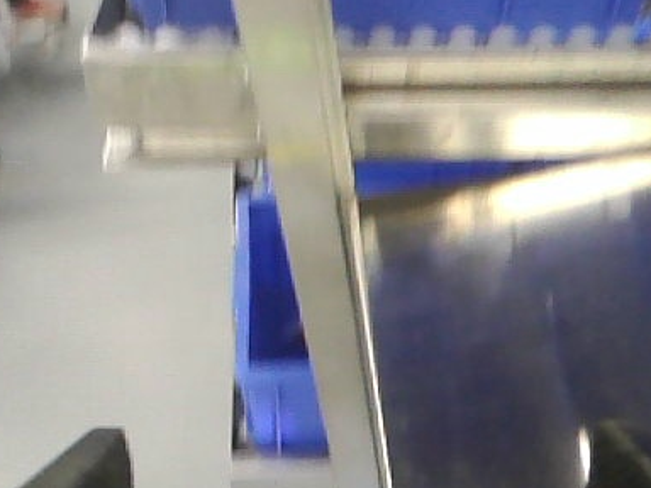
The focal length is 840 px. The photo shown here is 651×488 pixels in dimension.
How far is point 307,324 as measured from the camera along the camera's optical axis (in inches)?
29.02

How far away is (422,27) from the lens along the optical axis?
741 mm

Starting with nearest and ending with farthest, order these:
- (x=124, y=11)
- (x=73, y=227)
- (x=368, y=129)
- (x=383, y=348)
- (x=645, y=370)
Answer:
(x=645, y=370) → (x=383, y=348) → (x=368, y=129) → (x=124, y=11) → (x=73, y=227)

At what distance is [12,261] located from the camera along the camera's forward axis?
6.559 feet

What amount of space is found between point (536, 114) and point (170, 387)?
112.8 centimetres

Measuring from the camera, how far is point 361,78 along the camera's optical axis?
66.9cm

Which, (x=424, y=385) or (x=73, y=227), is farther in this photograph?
(x=73, y=227)

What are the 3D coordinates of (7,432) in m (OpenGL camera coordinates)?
(-0.589, -0.353, -1.587)

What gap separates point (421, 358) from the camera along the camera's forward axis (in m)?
0.533

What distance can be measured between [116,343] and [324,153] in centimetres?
119.7

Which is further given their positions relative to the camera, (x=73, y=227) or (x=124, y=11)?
(x=73, y=227)

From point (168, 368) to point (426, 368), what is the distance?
1191mm

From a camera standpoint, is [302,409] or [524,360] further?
[302,409]

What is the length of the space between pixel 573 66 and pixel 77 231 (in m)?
1.598

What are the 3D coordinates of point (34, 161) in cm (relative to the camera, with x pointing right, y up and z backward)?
(-78.5, 22.1, -233.0)

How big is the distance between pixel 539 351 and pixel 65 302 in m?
1.502

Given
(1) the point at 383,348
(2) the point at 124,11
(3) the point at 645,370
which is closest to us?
(3) the point at 645,370

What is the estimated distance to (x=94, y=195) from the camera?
7.077 feet

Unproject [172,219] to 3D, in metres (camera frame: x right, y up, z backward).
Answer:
(-0.365, 0.058, -2.024)

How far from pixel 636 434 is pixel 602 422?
38.2cm

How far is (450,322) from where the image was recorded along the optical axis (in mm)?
554

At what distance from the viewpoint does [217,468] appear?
1.433 m

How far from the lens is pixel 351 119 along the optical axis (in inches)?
25.18
